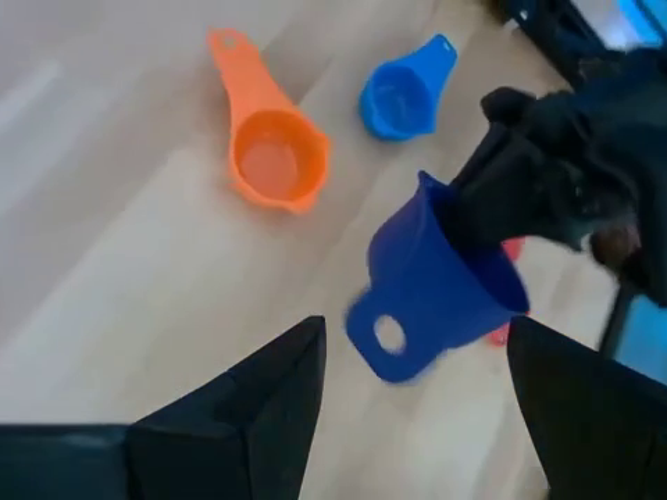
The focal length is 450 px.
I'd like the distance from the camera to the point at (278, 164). 35.9 centimeters
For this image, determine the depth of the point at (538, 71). 50.2 centimeters
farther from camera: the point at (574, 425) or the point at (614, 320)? The point at (614, 320)
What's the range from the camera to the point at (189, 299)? 33.4 centimeters
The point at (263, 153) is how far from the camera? 35.2 centimeters
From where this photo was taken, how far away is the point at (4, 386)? 28.5 centimeters
